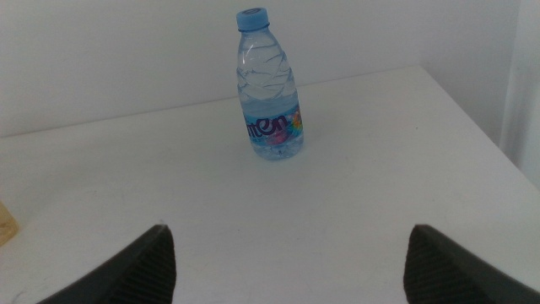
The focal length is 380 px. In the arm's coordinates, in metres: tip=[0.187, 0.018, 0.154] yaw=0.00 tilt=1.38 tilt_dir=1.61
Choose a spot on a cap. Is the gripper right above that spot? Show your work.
Cap: pixel (251, 18)
Going straight down, the gripper lands: below the image
Error right in the image ≈ -0.026 m
Error up in the image ≈ 0.306 m
Image right, in the arm's axes = (cos(yaw), sin(yaw)) = (cos(0.00), sin(0.00)) = (1.000, 0.000)
Image up, in the arm's axes = (-sin(yaw), cos(yaw)) = (0.000, 1.000)
Move = error right × image right + error up × image up = -0.026 × (1.000, 0.000) + 0.306 × (0.000, 1.000) = (-0.026, 0.306) m
Target = tip + move = (0.187, 0.018) + (-0.026, 0.306) = (0.161, 0.324) m
Length of the move = √((-0.026)² + 0.306²) = 0.307 m
Lined up (within 0.02 m)? 0.307 ≥ 0.02, so no
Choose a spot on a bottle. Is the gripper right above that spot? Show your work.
Bottle: pixel (267, 88)
Going straight down, the gripper lands: below the image
Error right in the image ≈ -0.022 m
Error up in the image ≈ 0.299 m
Image right, in the arm's axes = (cos(yaw), sin(yaw)) = (cos(0.00), sin(0.00)) = (1.000, 0.000)
Image up, in the arm's axes = (-sin(yaw), cos(yaw)) = (0.000, 1.000)
Move = error right × image right + error up × image up = -0.022 × (1.000, 0.000) + 0.299 × (0.000, 1.000) = (-0.022, 0.299) m
Target = tip + move = (0.187, 0.018) + (-0.022, 0.299) = (0.165, 0.317) m
Length of the move = √((-0.022)² + 0.299²) = 0.300 m
Lined up (within 0.02 m)? 0.300 ≥ 0.02, so no
